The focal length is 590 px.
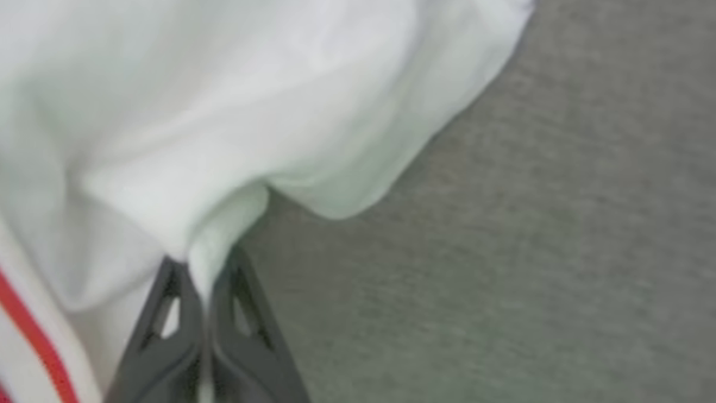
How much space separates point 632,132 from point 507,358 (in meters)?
0.049

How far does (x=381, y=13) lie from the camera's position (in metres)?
0.108

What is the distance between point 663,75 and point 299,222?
7.5 cm

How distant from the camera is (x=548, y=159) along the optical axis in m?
0.125

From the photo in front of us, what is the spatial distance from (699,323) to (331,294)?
0.068m

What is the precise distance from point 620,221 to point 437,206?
0.111ft

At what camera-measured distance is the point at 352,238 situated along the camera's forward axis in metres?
0.119

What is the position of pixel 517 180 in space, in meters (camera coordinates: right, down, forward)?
(0.030, -0.004, 0.124)

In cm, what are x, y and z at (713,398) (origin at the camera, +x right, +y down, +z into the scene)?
(6.4, 3.7, 12.4)

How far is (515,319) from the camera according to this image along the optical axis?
12.1 centimetres

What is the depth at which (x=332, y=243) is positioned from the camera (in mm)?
118

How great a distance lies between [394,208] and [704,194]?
0.188 ft

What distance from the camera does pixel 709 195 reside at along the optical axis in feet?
0.420

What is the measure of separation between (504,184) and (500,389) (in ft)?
0.128

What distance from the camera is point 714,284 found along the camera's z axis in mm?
126

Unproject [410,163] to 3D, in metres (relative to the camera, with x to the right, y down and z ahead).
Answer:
(0.010, -0.007, 0.122)

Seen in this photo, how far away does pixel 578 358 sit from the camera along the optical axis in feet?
0.400

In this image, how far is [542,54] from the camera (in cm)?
12.8
